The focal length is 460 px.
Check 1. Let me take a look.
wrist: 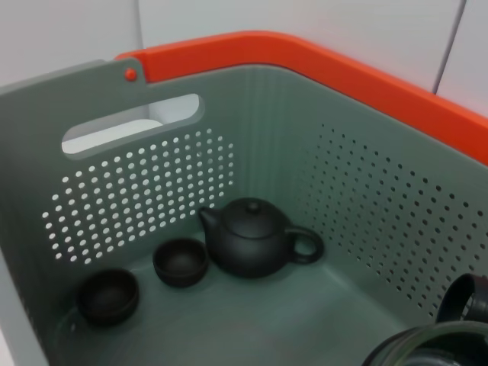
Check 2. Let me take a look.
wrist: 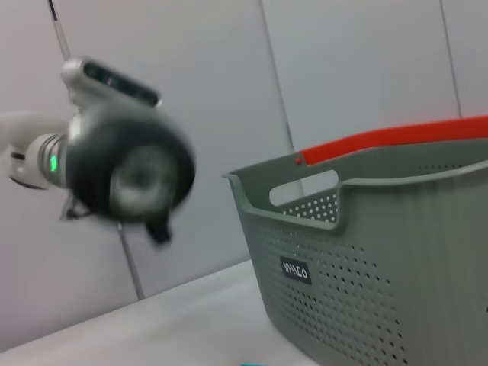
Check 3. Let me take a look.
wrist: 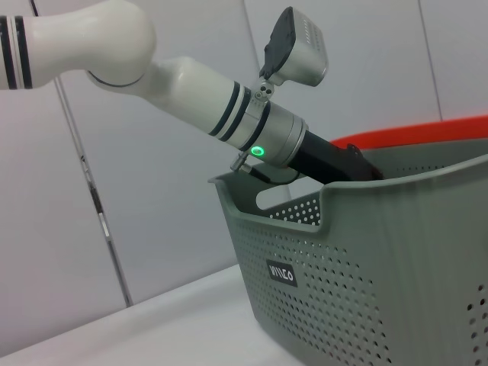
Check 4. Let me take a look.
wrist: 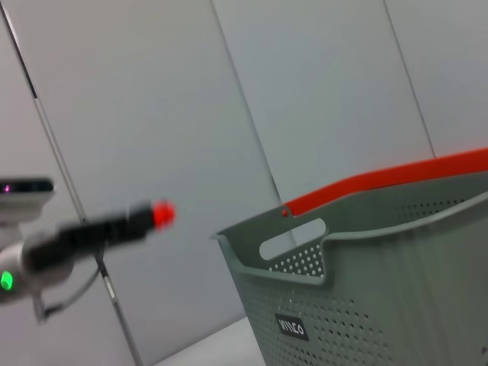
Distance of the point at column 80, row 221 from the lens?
79.0 cm
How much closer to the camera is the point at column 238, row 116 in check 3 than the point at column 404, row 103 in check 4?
14.3 cm
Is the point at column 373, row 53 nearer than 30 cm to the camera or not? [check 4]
no
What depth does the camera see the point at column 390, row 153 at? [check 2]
64.9 cm
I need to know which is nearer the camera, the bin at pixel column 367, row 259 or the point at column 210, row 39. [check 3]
the bin at pixel column 367, row 259
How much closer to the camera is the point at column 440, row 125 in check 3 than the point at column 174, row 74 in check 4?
31.2 cm
